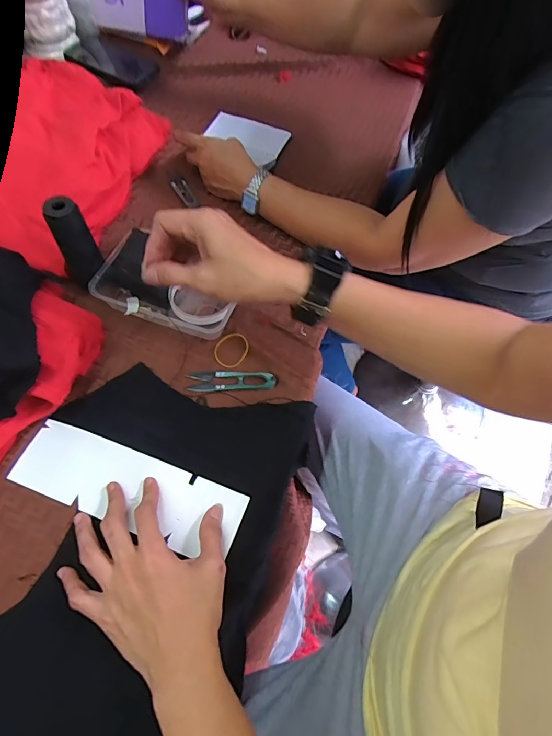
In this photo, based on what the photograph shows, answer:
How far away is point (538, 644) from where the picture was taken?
235 millimetres

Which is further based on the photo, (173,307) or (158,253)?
(173,307)

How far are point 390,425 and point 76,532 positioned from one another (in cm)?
41.3

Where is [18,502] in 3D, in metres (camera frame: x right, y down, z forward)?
(-0.249, 0.130, 0.395)

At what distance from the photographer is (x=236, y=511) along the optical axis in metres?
0.398

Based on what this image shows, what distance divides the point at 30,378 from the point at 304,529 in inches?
22.10

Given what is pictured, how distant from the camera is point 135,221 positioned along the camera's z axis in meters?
0.586

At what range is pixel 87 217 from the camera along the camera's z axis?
0.556m

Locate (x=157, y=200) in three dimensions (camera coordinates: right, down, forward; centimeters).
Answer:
(-17.6, -24.8, 60.9)

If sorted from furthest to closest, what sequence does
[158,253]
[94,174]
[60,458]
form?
[94,174], [60,458], [158,253]

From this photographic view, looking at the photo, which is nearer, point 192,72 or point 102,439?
point 102,439

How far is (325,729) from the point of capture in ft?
1.314

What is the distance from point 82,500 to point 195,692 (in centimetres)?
20.4

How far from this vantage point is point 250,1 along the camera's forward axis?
671mm

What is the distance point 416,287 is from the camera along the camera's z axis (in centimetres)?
64.9

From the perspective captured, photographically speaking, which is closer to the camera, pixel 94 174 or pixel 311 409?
pixel 311 409

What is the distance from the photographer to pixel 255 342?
1.614 feet

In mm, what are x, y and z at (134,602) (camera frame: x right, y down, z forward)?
(-110, 184, 317)

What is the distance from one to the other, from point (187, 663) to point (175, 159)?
0.672 metres

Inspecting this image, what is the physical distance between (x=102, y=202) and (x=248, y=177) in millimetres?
204

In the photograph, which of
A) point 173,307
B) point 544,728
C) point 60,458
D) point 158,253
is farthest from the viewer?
point 173,307

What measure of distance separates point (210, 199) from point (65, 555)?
0.503 m

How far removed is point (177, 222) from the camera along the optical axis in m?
0.340
